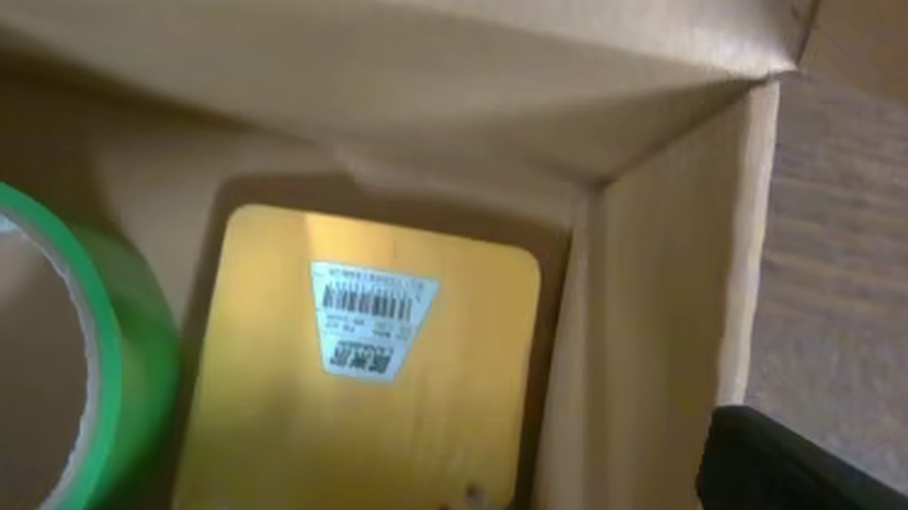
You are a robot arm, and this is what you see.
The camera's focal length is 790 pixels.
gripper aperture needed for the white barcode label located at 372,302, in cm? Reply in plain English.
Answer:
Close to 2.5 centimetres.
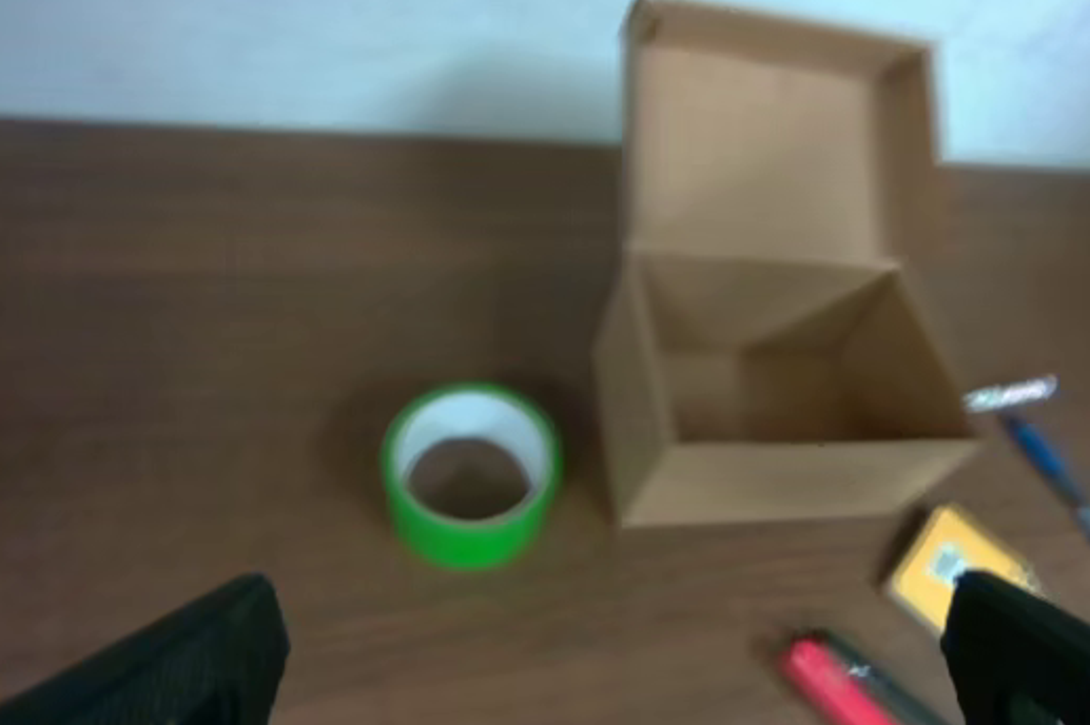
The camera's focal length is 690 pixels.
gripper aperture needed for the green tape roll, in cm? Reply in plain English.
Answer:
Close to 8.9 centimetres.
